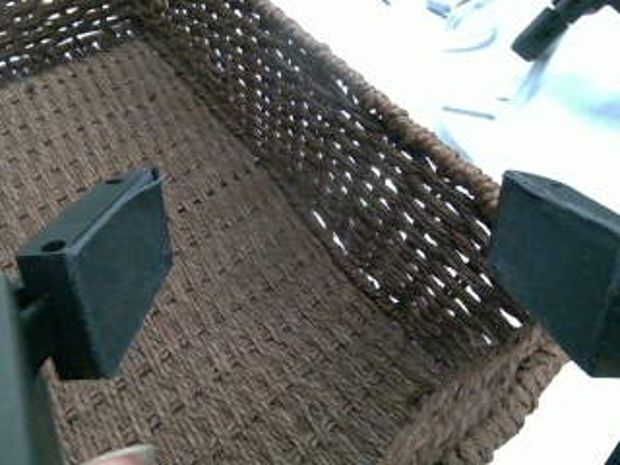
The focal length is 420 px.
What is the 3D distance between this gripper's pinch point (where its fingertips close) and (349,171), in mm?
114

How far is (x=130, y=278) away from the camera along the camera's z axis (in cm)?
8.4

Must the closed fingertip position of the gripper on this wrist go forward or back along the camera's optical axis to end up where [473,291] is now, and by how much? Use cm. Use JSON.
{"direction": "forward", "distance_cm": 8.1}

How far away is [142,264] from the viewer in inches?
3.48

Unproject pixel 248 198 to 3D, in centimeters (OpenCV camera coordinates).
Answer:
(-4.1, -2.3, 28.1)

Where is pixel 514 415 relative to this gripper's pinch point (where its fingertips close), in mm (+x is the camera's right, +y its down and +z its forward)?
(50, 53, 3)

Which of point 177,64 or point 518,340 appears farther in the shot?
point 177,64

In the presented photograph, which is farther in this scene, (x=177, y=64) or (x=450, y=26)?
(x=450, y=26)

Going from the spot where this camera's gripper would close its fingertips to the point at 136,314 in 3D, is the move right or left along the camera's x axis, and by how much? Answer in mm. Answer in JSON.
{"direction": "left", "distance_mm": 40}

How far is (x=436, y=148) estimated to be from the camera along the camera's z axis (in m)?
0.167

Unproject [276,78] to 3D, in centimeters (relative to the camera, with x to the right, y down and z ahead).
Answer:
(-1.9, -8.5, 23.0)

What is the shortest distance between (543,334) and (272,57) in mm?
181

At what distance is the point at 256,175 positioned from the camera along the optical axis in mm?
292

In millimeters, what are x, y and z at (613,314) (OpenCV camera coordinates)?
(52, 14, 72)

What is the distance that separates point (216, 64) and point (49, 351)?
0.825 feet

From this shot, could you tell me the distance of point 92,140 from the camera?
0.955 ft

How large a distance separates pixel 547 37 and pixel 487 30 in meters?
0.092

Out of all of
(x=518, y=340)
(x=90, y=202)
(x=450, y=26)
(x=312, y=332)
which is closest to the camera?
(x=90, y=202)

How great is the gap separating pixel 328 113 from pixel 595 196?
0.807 feet

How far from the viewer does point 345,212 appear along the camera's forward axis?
9.44 inches

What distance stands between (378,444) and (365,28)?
36.8cm

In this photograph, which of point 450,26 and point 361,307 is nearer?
point 361,307

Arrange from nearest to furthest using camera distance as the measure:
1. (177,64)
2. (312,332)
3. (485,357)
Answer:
(485,357) → (312,332) → (177,64)

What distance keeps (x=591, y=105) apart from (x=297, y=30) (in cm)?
33.0

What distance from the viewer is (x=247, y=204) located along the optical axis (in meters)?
0.279

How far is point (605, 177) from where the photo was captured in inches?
13.40

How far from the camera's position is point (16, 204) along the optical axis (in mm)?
257
